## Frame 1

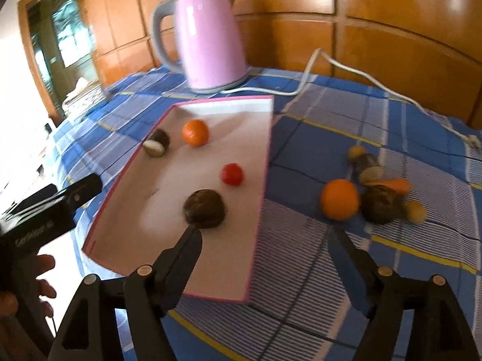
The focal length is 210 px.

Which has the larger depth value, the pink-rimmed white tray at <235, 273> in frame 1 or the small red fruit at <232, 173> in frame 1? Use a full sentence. Measured from the camera, the farther of the pink-rimmed white tray at <235, 273> in frame 1 and the small red fruit at <232, 173> in frame 1 is the small red fruit.
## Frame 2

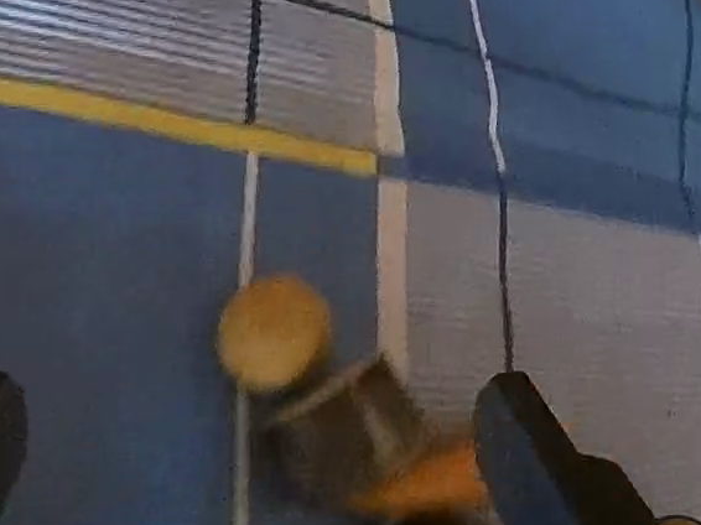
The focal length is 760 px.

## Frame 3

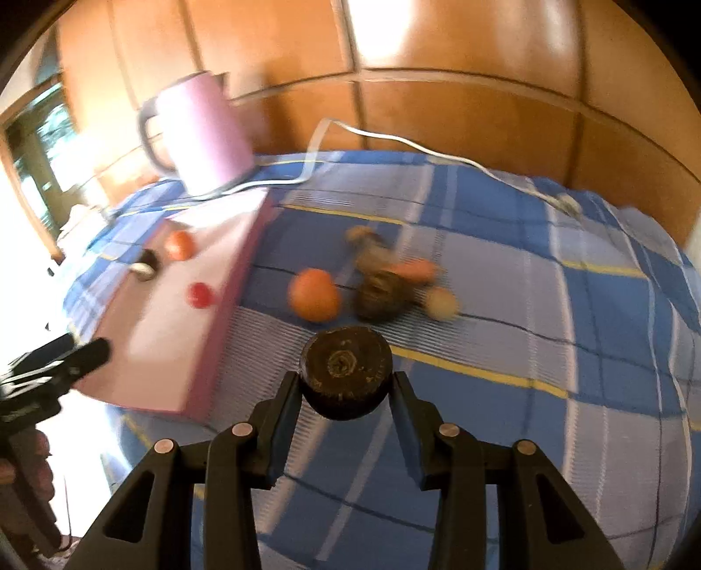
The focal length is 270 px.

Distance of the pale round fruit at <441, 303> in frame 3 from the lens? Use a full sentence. The pale round fruit at <441, 303> in frame 3 lies at roughly 7 in from the camera.
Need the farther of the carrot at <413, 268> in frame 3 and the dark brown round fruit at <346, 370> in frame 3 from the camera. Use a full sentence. Between the carrot at <413, 268> in frame 3 and the dark brown round fruit at <346, 370> in frame 3, the one lying at greater depth is the carrot.
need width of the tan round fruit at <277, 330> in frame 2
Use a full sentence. For the tan round fruit at <277, 330> in frame 2, the width is 1 in.
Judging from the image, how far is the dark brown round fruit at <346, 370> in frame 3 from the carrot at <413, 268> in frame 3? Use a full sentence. A straight line from the dark brown round fruit at <346, 370> in frame 3 to the carrot at <413, 268> in frame 3 would be 5 in long.
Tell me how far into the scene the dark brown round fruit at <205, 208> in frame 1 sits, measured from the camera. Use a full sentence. The range from the camera to the dark brown round fruit at <205, 208> in frame 1 is 7 in.
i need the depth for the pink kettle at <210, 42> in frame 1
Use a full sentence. The pink kettle at <210, 42> in frame 1 sits 13 in from the camera.
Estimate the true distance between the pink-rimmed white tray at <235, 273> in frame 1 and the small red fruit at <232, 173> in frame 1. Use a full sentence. The real-world distance between the pink-rimmed white tray at <235, 273> in frame 1 and the small red fruit at <232, 173> in frame 1 is approximately 4 in.
